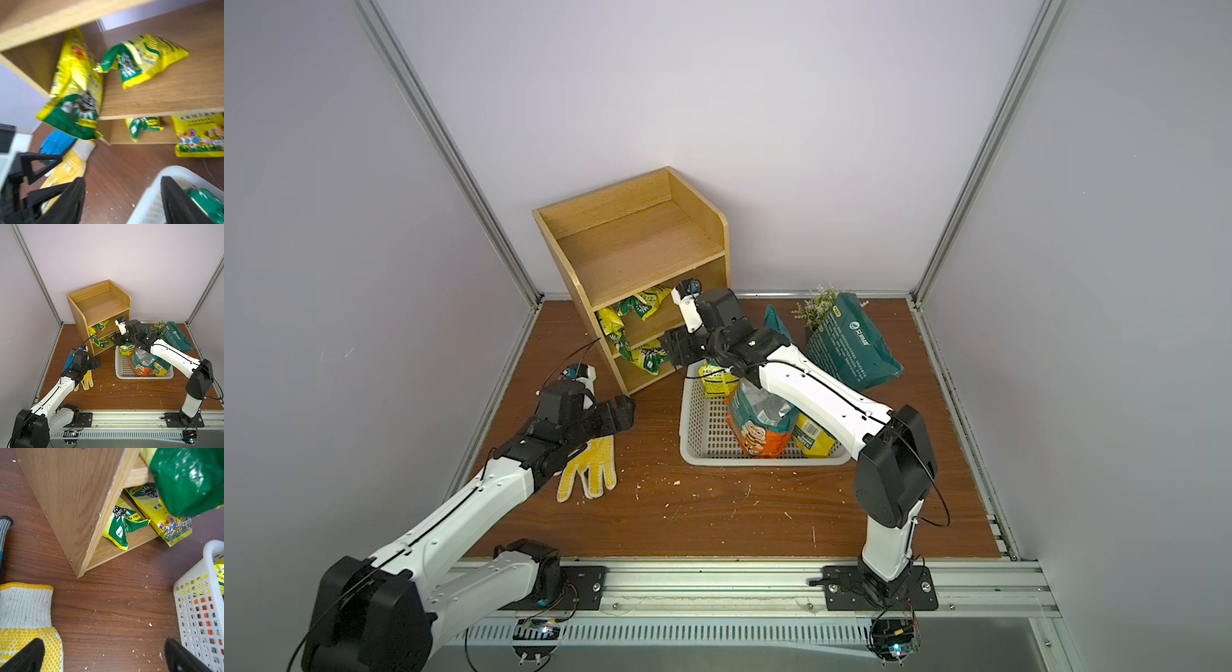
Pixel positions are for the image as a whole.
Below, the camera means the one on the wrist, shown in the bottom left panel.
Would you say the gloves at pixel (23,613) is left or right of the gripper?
I'm going with left.
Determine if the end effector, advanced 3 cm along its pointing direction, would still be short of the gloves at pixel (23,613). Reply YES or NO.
YES.
